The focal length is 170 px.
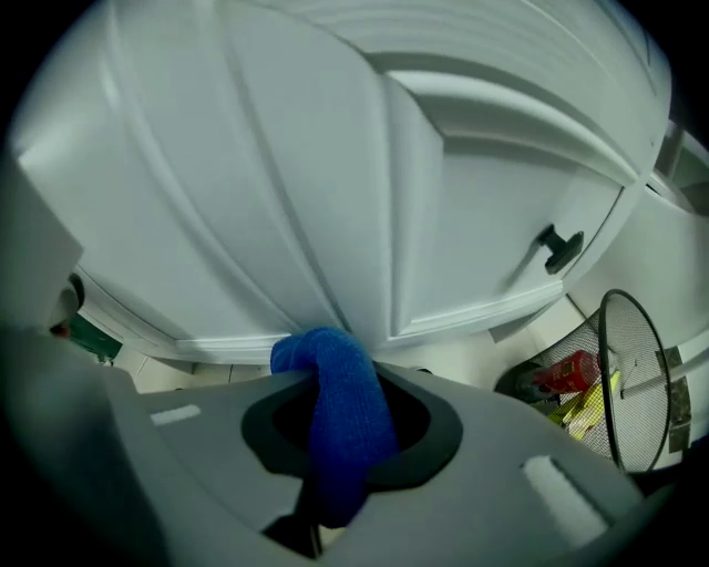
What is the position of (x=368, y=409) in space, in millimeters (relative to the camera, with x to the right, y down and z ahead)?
(5, 54, 60)

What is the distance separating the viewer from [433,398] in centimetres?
5.7

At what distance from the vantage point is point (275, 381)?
6.7cm

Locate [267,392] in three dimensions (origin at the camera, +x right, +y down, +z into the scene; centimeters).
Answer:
(-3.7, 4.6, 5.7)

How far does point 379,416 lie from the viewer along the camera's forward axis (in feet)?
0.190

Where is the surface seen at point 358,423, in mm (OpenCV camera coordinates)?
(0, 56, 54)

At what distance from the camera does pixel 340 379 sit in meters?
0.072

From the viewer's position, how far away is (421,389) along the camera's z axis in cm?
6.4

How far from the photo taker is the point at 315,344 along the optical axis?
0.308 ft

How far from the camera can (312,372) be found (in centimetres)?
8.2

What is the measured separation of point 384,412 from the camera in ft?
0.202

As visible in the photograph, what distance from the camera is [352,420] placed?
5.5cm
